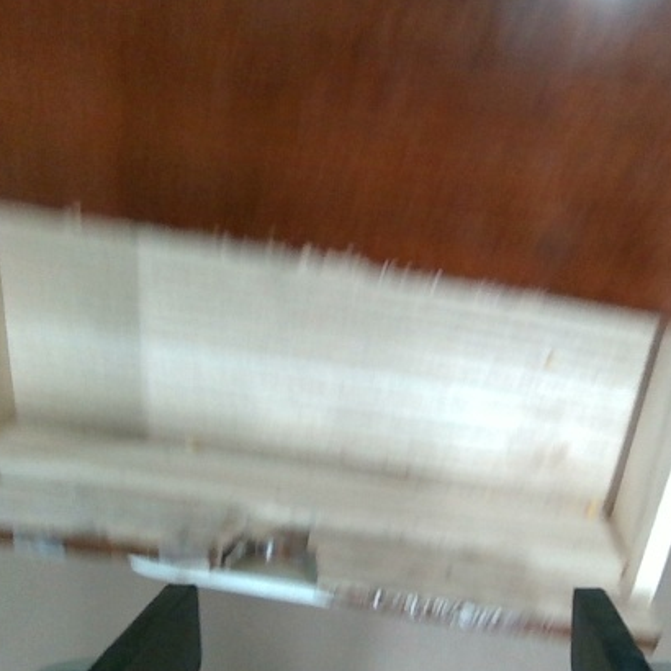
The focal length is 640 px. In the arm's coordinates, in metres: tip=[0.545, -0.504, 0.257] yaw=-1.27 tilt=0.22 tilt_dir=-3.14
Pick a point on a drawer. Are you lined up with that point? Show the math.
Drawer: at (161, 398)
Going straight down, the gripper lands at: (423, 421)
Error right in the picture ≈ -0.129 m
Error up in the picture ≈ 0.011 m
Picture right, in the arm's axes = (cos(yaw), sin(yaw)) = (cos(-1.27), sin(-1.27)) = (0.296, -0.955)
Picture up, in the arm's axes = (-sin(yaw), cos(yaw)) = (0.955, 0.296)
Move = error right · picture right + error up · picture up = -0.129 · (0.296, -0.955) + 0.011 · (0.955, 0.296) = (-0.028, 0.126) m
New position = tip + move = (0.545, -0.504) + (-0.028, 0.126) = (0.517, -0.378) m
Distance to move = √((-0.028)² + 0.126²) = 0.129 m
Lined up (within 0.02 m)? 0.129 ≥ 0.02, so no
